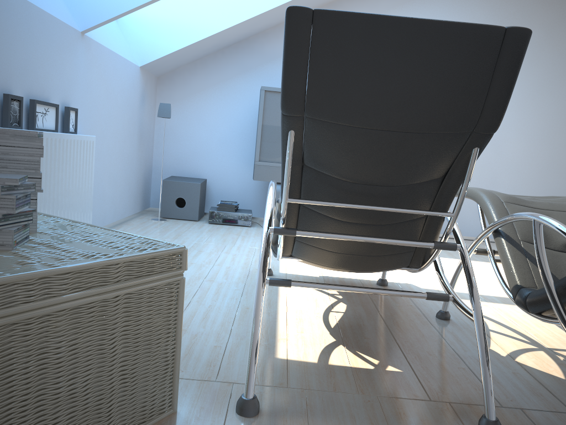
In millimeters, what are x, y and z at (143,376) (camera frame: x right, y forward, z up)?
(-385, 1353, -451)

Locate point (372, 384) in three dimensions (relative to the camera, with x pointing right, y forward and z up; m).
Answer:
(0.33, 1.79, -0.63)

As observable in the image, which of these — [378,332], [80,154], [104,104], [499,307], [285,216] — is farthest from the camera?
[104,104]

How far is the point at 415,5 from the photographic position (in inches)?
211

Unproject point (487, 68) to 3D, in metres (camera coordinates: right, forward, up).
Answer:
(0.63, 1.51, 0.44)

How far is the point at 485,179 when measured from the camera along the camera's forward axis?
18.3 ft

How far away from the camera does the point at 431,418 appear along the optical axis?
5.20ft

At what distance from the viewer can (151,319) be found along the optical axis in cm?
135

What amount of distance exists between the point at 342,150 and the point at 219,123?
13.1 feet

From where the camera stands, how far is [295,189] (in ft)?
6.24

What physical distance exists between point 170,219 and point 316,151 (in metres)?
3.64

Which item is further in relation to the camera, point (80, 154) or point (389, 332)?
point (80, 154)

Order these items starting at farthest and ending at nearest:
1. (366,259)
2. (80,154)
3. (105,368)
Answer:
(80,154) > (366,259) > (105,368)

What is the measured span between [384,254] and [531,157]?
4286 mm

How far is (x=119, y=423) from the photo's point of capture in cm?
130

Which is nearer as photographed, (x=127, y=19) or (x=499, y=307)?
(x=499, y=307)

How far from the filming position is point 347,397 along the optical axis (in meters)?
1.67

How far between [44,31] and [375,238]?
236 cm

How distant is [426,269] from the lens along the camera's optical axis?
3.84 meters

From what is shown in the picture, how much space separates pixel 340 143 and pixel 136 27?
3.78m

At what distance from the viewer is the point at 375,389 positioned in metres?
1.75

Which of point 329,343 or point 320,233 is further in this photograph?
point 329,343

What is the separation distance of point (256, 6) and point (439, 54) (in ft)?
11.9
